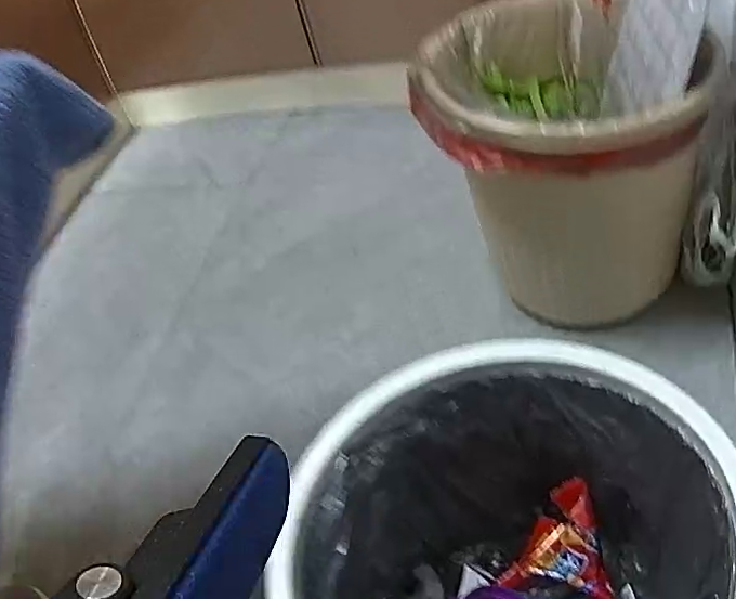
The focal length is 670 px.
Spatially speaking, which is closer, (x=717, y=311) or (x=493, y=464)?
(x=493, y=464)

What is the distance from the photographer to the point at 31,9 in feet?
3.135

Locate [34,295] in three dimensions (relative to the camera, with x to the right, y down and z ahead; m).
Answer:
(-0.547, -0.001, 0.991)

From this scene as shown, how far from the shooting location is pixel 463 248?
0.805m

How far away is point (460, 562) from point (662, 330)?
13.96 inches

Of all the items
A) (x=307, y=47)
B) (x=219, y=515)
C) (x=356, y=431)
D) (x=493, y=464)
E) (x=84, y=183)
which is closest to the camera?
(x=219, y=515)

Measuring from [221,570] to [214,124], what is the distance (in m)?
1.164

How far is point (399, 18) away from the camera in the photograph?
91.5 cm

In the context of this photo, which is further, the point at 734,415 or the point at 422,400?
the point at 734,415

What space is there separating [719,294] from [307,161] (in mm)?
625

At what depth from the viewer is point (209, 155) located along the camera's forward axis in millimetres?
1097

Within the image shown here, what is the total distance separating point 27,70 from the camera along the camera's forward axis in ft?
1.143

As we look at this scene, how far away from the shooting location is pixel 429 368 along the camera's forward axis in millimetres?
375

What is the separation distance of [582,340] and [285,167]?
0.549 meters

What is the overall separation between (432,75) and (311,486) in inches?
14.62

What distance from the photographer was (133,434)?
754mm

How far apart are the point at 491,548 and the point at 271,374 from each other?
1.243 ft

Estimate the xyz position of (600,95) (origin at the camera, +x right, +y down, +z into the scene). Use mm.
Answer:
(219, -198, 596)

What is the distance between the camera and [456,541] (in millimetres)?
440

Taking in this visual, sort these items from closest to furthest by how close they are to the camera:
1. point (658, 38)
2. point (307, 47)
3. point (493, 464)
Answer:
point (493, 464), point (658, 38), point (307, 47)

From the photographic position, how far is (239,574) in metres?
0.093

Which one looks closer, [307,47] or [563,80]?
[563,80]

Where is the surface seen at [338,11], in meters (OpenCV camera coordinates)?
(-0.058, -0.423, 0.933)
